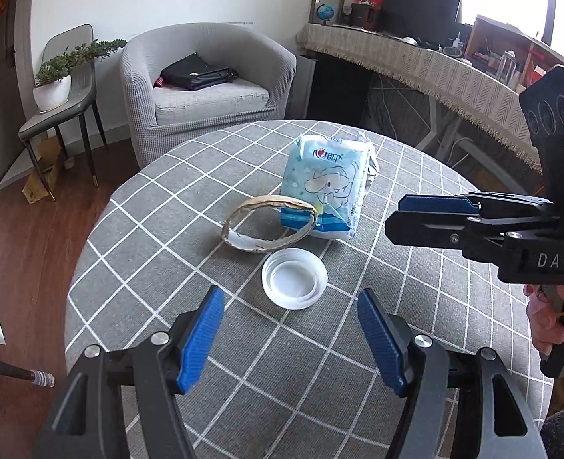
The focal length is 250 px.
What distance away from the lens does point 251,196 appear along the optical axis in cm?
20.9

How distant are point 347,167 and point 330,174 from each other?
0.013 meters

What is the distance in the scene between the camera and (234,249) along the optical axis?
0.170 meters

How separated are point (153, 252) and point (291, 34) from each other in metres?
1.658

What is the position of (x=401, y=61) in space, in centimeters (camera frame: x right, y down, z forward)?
(48.2, -68.4, 74.2)

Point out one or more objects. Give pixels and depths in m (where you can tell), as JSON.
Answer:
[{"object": "long cloth-covered sideboard", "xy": [432, 65], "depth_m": 0.626}, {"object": "grey checked cloth", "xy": [392, 410], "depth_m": 0.101}, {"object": "blue tissue pack", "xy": [329, 186], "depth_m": 0.169}, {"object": "grey armchair", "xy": [207, 93], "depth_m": 0.843}, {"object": "potted plant", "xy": [57, 85]}, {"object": "white plastic lid", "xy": [294, 280], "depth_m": 0.154}]

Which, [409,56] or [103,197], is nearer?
[409,56]

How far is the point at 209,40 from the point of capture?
98.9 cm

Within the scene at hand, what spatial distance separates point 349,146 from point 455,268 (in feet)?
0.466

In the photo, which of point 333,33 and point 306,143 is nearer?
point 306,143

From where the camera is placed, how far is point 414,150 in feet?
1.080

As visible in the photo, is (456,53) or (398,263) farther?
(456,53)

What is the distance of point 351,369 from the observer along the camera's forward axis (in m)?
0.120

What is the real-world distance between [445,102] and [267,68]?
2.415ft

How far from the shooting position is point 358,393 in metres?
0.110

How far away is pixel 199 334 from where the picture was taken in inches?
3.24

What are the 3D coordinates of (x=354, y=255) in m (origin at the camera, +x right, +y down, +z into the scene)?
(0.053, 0.020, 0.177)

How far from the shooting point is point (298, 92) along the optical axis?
4.544ft
